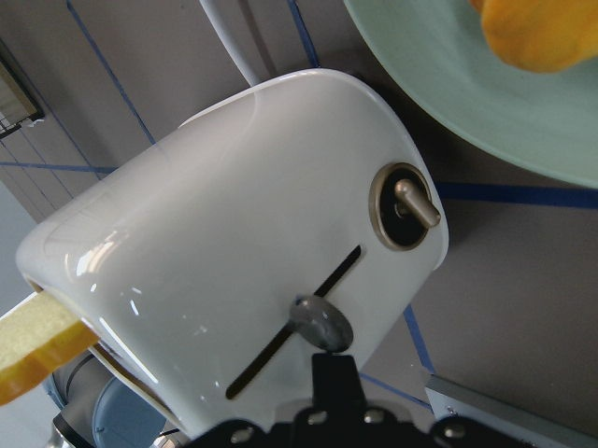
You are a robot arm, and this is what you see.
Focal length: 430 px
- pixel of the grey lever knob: (320, 322)
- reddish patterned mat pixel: not in this picture
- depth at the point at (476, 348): 29 centimetres
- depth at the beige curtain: no beige curtain in this image
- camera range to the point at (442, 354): 32 centimetres
